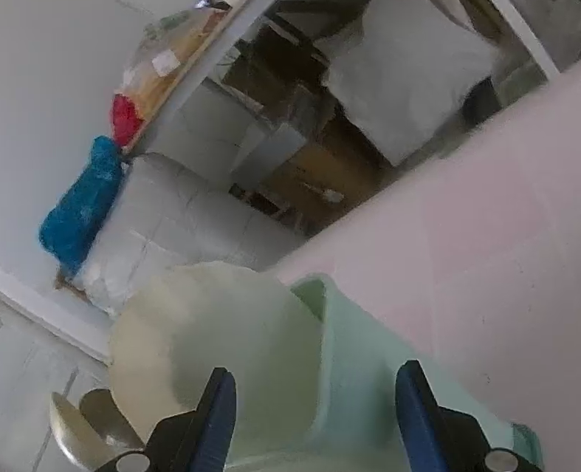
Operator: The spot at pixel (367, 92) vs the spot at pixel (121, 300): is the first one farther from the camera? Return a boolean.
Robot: true
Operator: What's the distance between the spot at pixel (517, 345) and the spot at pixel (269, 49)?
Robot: approx. 191.8 cm
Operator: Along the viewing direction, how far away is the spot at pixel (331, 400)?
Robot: approx. 10.5 cm
